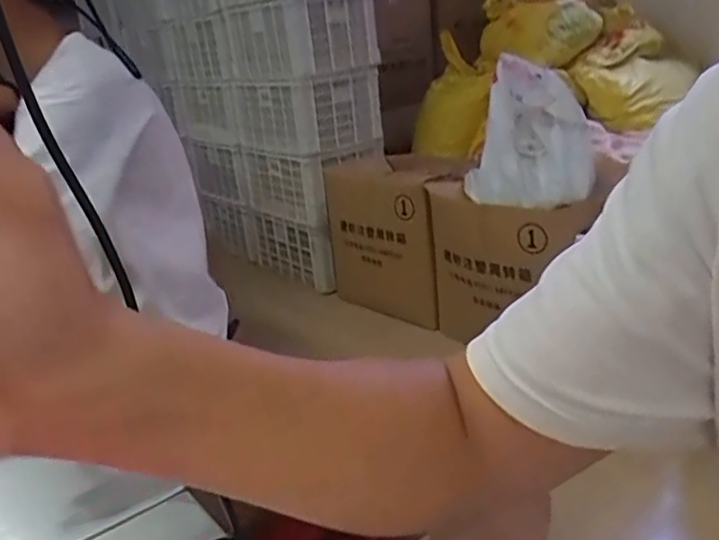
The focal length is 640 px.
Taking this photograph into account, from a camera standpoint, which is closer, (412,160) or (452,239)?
(452,239)

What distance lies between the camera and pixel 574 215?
6.078 feet

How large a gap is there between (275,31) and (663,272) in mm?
2523

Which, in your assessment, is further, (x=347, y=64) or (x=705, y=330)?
(x=347, y=64)

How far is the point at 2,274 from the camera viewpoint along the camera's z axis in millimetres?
166

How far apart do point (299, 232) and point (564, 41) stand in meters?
1.34

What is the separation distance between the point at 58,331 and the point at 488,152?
6.428 ft

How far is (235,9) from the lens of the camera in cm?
267.2

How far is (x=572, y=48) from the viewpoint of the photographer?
2591mm

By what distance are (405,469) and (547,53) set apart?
2.60 metres

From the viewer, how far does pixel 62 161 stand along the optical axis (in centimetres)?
35.1

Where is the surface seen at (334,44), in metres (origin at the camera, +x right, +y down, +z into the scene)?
(-0.097, -0.881, 2.518)

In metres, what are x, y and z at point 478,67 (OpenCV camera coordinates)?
(0.509, -0.866, 2.747)

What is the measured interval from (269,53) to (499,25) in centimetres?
93.9

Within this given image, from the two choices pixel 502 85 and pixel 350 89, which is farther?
pixel 350 89

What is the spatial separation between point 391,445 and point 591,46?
273.5cm

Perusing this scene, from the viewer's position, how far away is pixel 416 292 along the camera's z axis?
7.474 ft

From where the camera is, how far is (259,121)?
2708mm

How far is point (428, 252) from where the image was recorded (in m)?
2.24

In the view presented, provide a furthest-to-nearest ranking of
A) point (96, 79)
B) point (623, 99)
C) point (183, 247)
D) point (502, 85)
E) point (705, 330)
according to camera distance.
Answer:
point (623, 99)
point (502, 85)
point (183, 247)
point (96, 79)
point (705, 330)

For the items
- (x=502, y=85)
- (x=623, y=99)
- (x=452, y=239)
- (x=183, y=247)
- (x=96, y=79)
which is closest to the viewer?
(x=96, y=79)

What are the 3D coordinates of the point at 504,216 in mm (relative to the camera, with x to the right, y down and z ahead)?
(419, -154, 1855)

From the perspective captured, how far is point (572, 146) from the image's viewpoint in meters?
1.86
